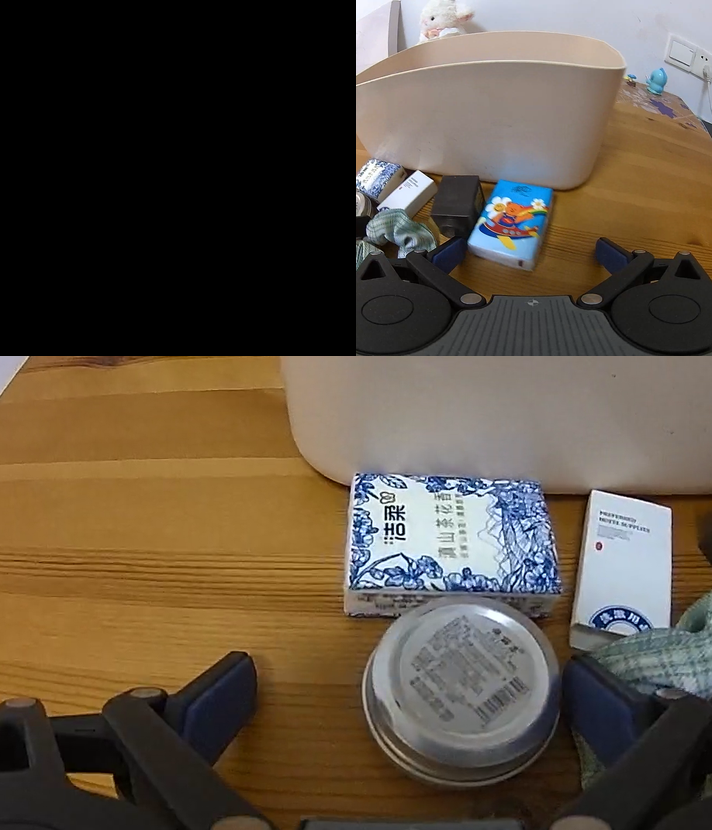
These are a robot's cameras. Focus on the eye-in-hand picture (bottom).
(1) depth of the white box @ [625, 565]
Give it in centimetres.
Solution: around 17.7 cm
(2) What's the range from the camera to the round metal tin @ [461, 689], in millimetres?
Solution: around 139 mm
